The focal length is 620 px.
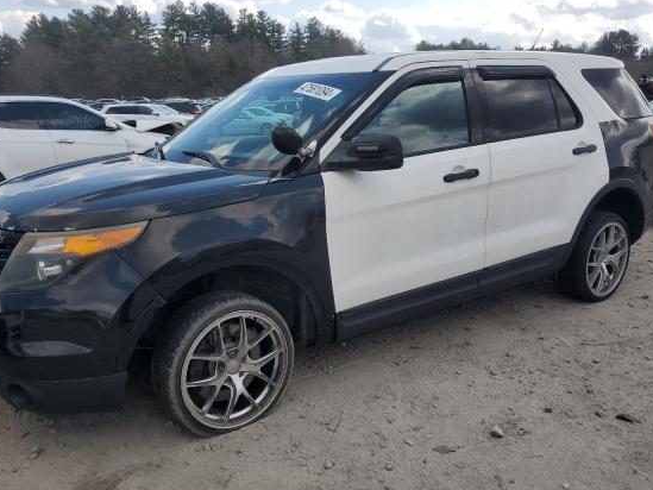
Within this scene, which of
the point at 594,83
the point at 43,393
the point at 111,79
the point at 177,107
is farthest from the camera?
the point at 111,79

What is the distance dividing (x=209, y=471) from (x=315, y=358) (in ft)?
4.19

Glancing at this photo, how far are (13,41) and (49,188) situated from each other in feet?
290

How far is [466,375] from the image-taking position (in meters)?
3.73

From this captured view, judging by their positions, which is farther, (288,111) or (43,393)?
(288,111)

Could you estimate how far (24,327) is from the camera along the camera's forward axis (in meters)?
2.55

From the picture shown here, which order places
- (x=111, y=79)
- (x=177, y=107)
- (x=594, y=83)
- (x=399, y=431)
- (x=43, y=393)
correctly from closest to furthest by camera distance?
(x=43, y=393) < (x=399, y=431) < (x=594, y=83) < (x=177, y=107) < (x=111, y=79)

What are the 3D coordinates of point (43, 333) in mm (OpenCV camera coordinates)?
(-1191, 372, 2559)

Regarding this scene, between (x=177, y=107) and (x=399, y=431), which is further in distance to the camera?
(x=177, y=107)

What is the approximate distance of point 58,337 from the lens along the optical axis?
257 centimetres

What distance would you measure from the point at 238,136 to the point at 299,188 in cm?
74

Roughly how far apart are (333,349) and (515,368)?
114cm

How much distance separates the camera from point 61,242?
2590 mm

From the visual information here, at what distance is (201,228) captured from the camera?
2.81 meters

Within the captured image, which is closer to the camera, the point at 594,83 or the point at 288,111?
the point at 288,111

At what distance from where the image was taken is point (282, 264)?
10.1ft

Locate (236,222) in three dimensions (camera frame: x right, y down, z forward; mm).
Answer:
(-426, -103, 2905)

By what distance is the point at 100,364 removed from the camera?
2654 millimetres

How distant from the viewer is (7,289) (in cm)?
259

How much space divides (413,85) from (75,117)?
21.5 feet

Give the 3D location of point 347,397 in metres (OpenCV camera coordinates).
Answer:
(0.12, 0.85, 3.45)

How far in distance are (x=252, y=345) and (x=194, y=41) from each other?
3236 inches

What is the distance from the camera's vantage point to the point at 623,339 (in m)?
4.27
